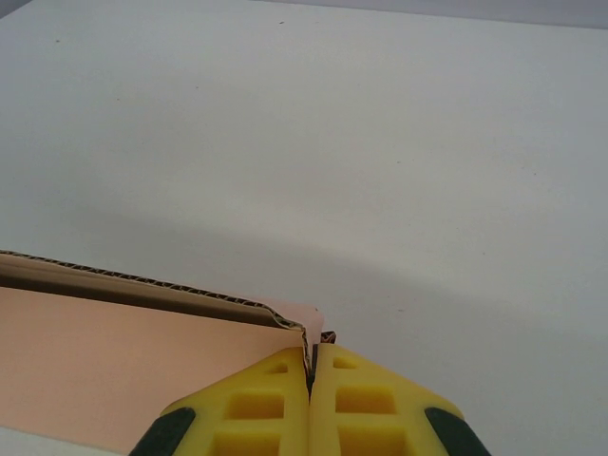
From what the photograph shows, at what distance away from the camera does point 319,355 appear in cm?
8.6

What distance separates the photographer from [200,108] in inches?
14.15

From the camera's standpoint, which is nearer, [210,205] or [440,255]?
[440,255]

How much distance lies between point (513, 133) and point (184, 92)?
1.018ft

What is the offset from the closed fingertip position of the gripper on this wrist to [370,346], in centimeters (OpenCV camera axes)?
(3.5, 3.1, 11.5)

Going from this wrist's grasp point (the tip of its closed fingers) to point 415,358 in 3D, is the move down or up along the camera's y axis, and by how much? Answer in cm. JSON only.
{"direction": "down", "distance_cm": 3.6}

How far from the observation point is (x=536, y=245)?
0.238 m

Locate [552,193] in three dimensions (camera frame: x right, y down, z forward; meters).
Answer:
(0.175, -0.024, 0.261)

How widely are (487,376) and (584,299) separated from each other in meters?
0.078

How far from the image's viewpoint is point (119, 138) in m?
0.344

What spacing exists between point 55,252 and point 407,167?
271mm

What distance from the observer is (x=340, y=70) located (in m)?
0.377

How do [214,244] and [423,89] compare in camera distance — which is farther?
[423,89]

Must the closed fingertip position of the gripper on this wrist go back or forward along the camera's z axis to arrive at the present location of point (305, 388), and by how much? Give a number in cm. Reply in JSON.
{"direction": "back", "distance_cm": 2.3}

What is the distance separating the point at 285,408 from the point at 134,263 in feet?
0.736

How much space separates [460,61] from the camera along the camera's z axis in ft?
1.204

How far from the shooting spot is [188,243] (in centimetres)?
26.3

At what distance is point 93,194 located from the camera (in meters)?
0.303

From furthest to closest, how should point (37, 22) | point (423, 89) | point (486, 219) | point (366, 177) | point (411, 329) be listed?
point (37, 22)
point (423, 89)
point (366, 177)
point (486, 219)
point (411, 329)

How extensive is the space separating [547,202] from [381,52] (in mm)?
232

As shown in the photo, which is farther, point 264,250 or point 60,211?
point 60,211

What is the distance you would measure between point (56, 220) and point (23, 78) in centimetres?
25.3

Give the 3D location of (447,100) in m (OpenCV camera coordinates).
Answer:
(0.128, -0.115, 0.333)

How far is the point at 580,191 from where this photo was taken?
10.22 inches

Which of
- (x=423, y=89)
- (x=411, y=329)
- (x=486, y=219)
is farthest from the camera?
(x=423, y=89)

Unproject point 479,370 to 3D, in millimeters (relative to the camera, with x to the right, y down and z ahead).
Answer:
(92, 76, 196)

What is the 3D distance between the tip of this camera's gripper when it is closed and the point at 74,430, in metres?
0.089
